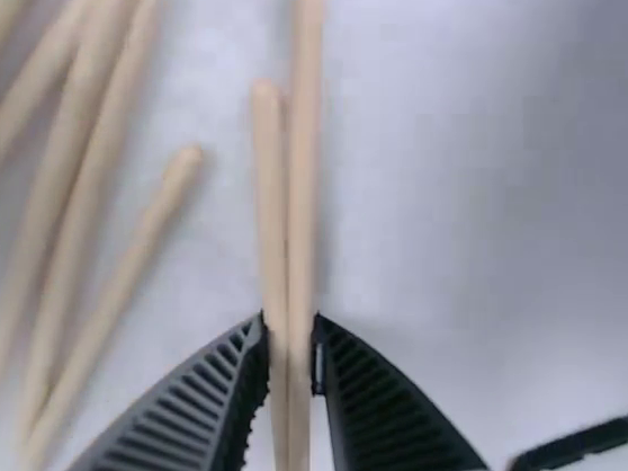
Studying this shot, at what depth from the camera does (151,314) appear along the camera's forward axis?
0.14m

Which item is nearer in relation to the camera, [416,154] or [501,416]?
[416,154]

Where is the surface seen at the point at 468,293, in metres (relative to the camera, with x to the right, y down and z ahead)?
(0.041, 0.015, 0.136)

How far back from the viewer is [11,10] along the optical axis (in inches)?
3.94

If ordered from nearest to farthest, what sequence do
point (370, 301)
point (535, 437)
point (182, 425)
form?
point (182, 425), point (370, 301), point (535, 437)

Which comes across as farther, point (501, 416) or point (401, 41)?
point (501, 416)

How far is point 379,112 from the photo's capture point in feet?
0.36

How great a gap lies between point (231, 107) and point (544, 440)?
159 millimetres

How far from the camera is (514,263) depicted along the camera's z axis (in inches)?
5.23

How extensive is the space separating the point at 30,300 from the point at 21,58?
0.06m

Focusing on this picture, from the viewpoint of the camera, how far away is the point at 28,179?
0.11 m

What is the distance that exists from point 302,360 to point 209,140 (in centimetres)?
6.1

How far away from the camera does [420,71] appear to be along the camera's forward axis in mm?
106

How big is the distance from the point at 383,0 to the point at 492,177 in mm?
47

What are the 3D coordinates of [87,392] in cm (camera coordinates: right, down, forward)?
(-6.6, 4.6, 14.8)

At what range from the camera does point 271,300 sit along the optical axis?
0.13 metres

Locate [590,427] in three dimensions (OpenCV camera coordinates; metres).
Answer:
(0.095, 0.066, 0.179)

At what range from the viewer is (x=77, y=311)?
0.13 meters

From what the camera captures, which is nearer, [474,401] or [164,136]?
[164,136]

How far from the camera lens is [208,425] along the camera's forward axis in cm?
9.5

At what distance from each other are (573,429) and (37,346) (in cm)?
17.5

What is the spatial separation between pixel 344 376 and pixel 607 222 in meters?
0.08

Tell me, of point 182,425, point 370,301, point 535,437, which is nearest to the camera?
point 182,425
